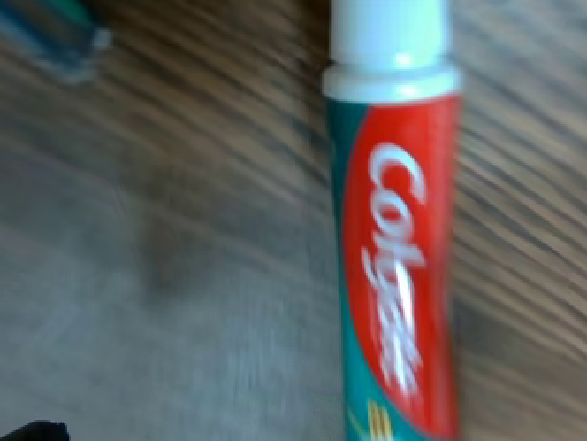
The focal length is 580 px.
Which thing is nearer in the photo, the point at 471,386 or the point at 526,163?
the point at 526,163

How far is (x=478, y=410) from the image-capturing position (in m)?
0.13

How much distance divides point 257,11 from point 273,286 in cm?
5.2

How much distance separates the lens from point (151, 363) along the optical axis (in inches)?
4.94

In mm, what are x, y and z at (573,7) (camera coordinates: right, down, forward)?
(49, -37, 97)

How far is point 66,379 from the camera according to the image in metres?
0.13

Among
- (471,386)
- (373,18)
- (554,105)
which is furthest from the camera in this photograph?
(471,386)

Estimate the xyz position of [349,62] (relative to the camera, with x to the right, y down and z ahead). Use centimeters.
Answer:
(0.8, -2.3, 8.5)

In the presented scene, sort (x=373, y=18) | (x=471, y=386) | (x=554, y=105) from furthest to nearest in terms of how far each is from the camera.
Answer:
(x=471, y=386)
(x=554, y=105)
(x=373, y=18)

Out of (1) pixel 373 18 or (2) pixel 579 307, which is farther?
(2) pixel 579 307

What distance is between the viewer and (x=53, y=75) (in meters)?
0.10

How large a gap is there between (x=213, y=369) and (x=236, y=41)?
0.07 m

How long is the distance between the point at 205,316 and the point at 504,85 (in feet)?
0.24

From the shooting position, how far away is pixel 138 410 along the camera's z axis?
0.13 m

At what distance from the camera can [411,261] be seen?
9.2cm

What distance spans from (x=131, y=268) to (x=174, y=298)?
0.01 m

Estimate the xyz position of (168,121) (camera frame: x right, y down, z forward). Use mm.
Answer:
(-22, -17, 106)

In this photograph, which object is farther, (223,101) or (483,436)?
(483,436)

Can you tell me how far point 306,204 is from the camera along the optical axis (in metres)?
0.11

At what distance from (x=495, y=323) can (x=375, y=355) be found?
0.03 meters

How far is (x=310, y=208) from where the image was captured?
112mm

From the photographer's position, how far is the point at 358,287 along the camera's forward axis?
98 mm
